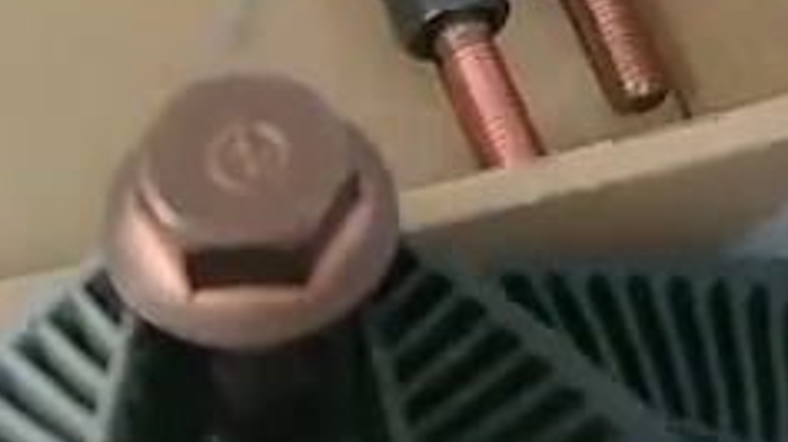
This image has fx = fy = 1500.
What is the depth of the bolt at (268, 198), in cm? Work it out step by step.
Real span ≈ 1.9 cm
Endpoints: (162, 331), (337, 113)
Span in pixels = √((337 − 162)² + (331 − 113)²) = 280 px
Distance = focal length × real span / span in pixels = 1500 × 1.9 / 280 = 10.2 cm
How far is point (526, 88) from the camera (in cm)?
24.2
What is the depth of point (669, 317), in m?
0.14
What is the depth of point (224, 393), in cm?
11.3
